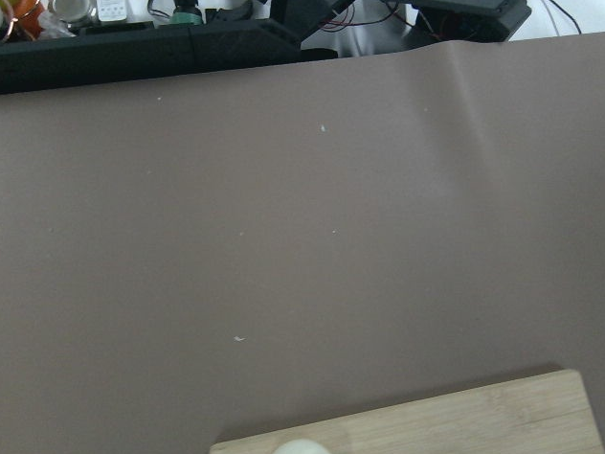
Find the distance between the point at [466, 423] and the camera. 37.6 cm.
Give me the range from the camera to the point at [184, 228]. 40.6 cm.
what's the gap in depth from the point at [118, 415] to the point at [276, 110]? 8.1 cm.
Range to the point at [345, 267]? 41.3 cm.
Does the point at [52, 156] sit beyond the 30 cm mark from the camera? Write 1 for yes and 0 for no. 1
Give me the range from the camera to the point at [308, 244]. 41.5 cm.
